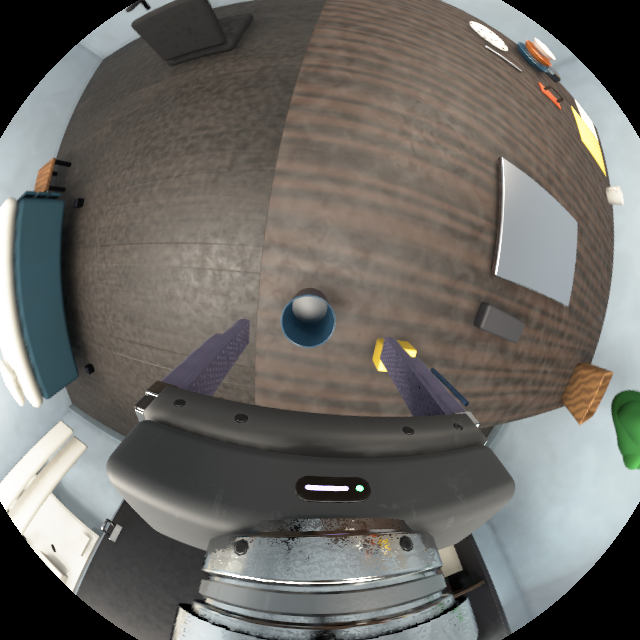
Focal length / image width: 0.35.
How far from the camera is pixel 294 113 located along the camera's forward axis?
29.4 centimetres

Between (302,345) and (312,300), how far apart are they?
0.106 meters

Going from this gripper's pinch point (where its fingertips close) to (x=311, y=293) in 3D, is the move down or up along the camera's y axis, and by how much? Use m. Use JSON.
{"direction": "up", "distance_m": 0.057}

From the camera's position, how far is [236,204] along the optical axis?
1006 mm

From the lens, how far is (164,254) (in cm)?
106.0

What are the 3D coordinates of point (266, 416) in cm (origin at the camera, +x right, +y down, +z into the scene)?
(-1.8, 3.3, 6.9)

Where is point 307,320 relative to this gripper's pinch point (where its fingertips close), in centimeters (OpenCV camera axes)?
(-2.0, -1.8, 19.5)

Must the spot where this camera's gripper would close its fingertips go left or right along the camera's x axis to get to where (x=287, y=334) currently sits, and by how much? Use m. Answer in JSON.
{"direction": "left", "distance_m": 0.043}

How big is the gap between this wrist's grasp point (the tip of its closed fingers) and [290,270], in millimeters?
213

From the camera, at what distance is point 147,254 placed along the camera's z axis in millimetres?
1052

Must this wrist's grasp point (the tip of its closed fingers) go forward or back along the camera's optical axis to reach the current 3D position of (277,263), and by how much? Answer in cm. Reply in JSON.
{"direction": "forward", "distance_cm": 17.4}

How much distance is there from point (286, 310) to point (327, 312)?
3.38 inches

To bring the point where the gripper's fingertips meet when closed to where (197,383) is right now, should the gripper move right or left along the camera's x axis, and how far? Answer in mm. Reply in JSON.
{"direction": "left", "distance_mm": 61}

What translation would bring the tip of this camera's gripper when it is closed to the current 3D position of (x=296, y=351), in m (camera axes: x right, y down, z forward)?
(-0.043, 0.042, 0.222)

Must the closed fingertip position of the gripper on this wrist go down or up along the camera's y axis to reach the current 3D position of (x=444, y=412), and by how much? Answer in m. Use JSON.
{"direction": "down", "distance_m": 0.029}

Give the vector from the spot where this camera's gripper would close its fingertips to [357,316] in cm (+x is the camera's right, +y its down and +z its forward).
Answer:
(7.3, -2.6, 20.4)

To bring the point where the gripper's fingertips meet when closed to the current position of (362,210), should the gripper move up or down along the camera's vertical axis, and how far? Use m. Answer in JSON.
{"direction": "up", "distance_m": 0.214}

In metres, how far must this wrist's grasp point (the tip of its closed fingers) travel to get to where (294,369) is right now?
0.252

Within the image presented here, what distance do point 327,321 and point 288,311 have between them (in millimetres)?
65

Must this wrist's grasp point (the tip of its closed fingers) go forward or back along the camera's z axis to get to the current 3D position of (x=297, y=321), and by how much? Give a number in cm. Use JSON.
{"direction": "forward", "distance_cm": 18.0}
